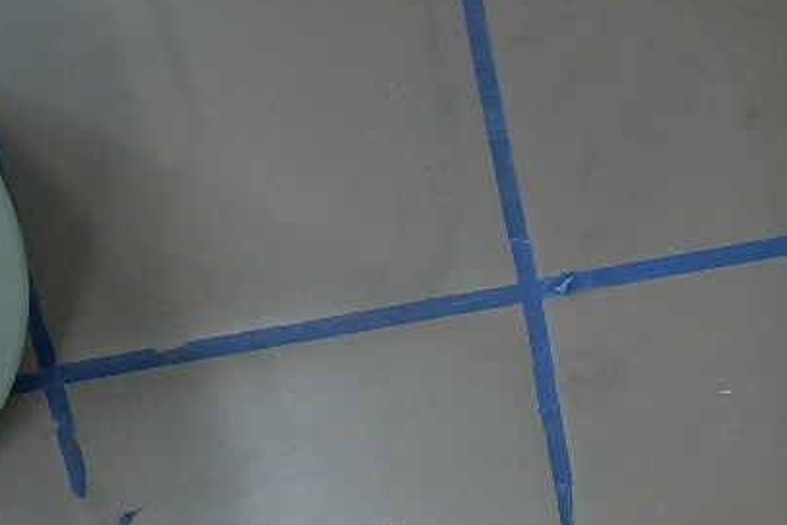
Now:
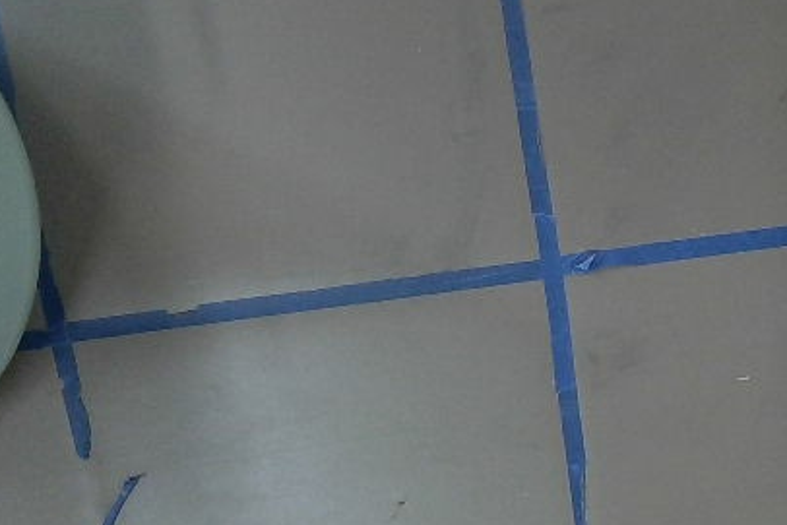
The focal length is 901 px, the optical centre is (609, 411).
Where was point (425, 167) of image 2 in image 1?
[401, 198]
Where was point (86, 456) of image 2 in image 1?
[82, 495]
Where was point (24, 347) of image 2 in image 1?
[17, 391]
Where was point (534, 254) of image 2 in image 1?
[511, 279]
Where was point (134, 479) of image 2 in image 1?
[130, 516]
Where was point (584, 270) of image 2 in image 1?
[562, 292]
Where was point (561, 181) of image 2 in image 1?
[535, 206]
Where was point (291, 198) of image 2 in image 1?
[272, 234]
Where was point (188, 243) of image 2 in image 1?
[173, 282]
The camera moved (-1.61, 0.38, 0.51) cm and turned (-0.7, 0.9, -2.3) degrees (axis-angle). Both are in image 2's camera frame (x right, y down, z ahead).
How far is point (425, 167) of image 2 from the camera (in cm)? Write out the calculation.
Same point in image 1: (401, 198)
Lens distortion: small
Corrected for the turn = (401, 198) rotated by (0.7, -0.9, 2.3) degrees = (394, 177)
Shift in x = 394 - 425 = -31 px
Pixels from centre = 394 - 609 = -215 px
Depth = (focal length * move right - pixels from centre * move ahead) / shift = (901 * (-1.61) - (-215) * 0.51) / (-31) = (-1450.61 - (-109.65)) / (-31) = -1340.96 / (-31) = 43.3 cm
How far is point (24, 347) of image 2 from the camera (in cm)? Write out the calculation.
Same point in image 1: (17, 391)
Lens distortion: small
Corrected for the turn = (17, 391) rotated by (0.7, -0.9, 2.3) degrees = (-2, 355)
Shift in x = -2 - 24 = -26 px
Pixels from centre = -2 - 609 = -611 px
Depth = (focal length * move right - pixels from centre * move ahead) / shift = (901 * (-1.61) - (-611) * 0.51) / (-26) = (-1450.61 - (-311.61)) / (-26) = -1139 / (-26) = 43.8 cm
